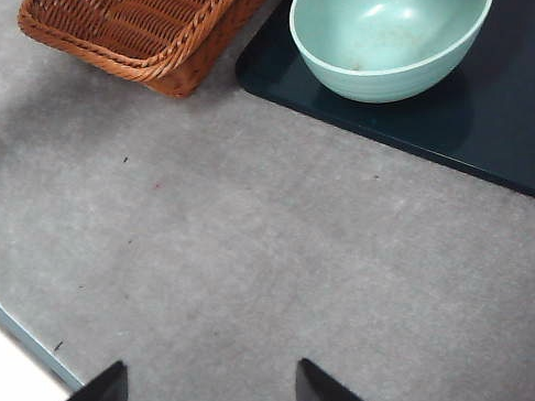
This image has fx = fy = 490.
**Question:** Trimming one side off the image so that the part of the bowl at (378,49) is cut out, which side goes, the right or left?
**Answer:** Right.

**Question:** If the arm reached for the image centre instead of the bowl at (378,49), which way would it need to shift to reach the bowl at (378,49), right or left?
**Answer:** Right.

